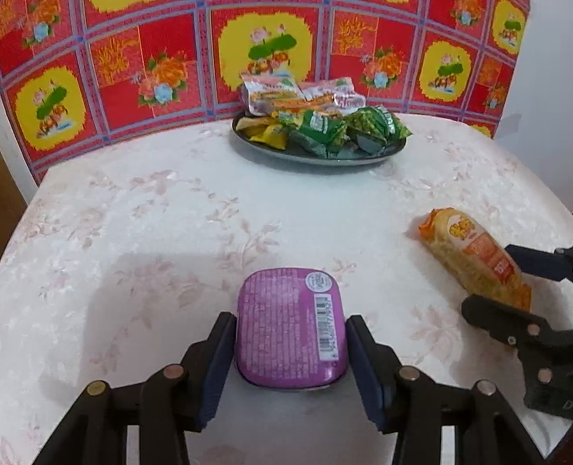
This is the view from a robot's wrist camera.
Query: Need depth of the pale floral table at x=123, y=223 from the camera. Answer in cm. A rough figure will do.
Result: 17
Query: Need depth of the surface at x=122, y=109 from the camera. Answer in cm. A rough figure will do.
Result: 27
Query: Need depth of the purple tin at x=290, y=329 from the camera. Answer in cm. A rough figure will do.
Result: 10
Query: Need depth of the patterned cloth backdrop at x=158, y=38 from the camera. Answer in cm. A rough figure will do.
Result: 22
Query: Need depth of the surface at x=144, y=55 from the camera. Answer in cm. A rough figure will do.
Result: 23
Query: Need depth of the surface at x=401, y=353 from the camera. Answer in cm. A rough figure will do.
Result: 11
